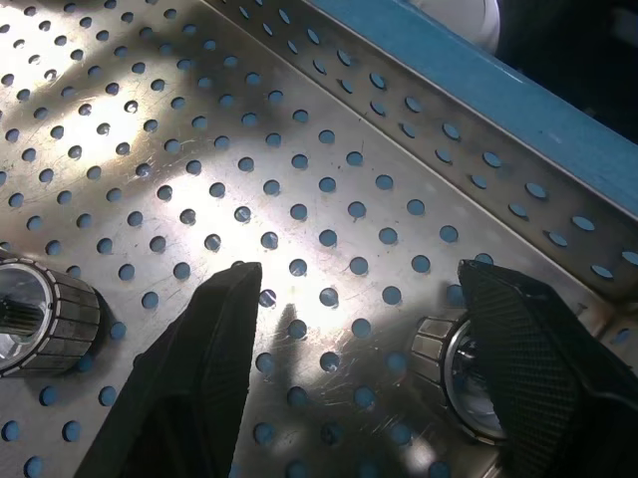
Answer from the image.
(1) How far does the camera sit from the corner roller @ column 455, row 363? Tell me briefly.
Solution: The estimated depth of the corner roller @ column 455, row 363 from the camera is 11.2 cm.
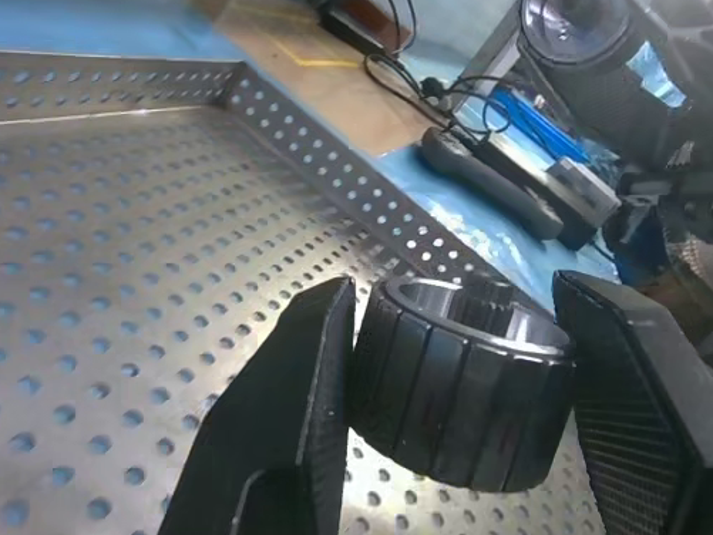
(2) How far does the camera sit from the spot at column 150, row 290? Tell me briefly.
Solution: The estimated depth of the spot at column 150, row 290 from the camera is 23.3 cm.
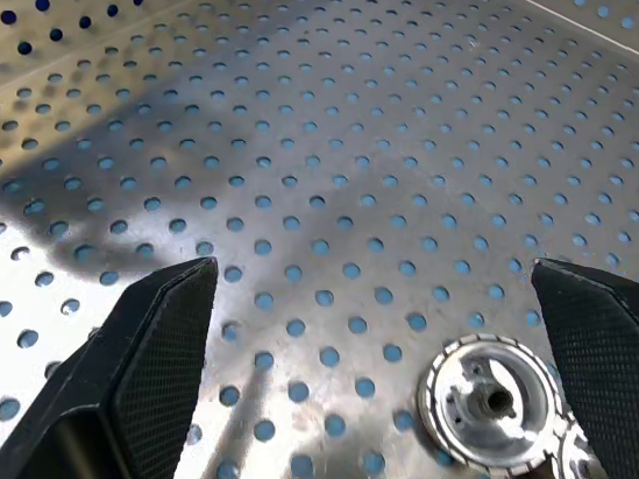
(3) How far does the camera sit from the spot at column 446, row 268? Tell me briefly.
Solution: The estimated depth of the spot at column 446, row 268 from the camera is 17.5 cm.
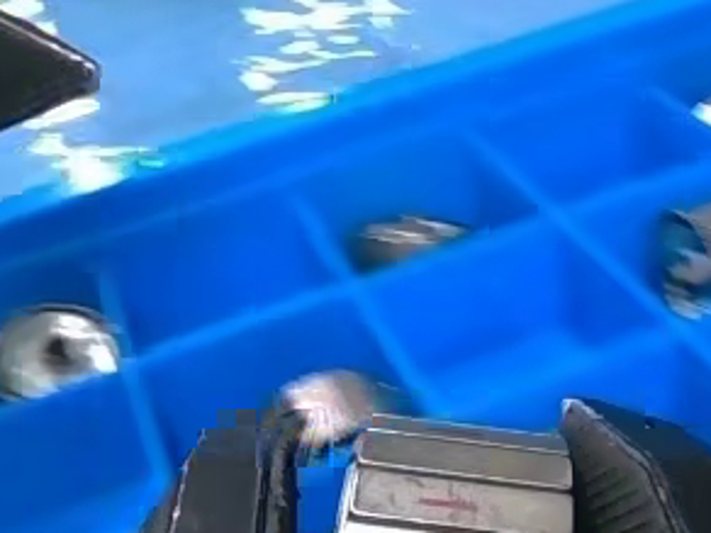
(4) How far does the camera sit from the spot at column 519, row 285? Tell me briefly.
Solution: The estimated depth of the spot at column 519, row 285 from the camera is 22.5 cm.
